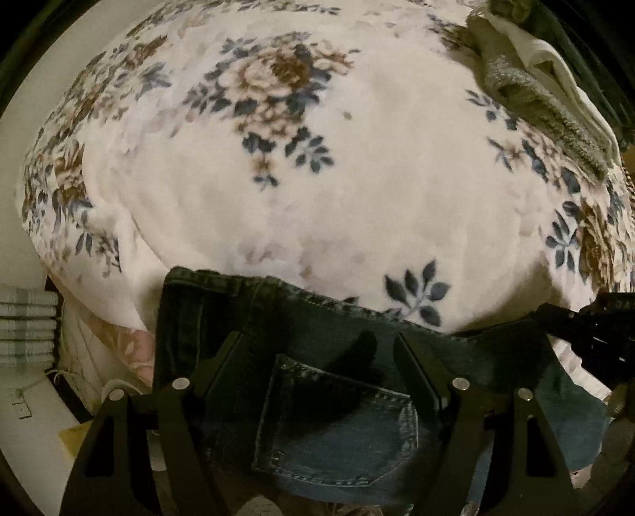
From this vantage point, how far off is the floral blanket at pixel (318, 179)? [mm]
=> Approx. 170 millimetres
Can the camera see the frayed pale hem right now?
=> No
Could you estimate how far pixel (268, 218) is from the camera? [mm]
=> Approx. 166 millimetres
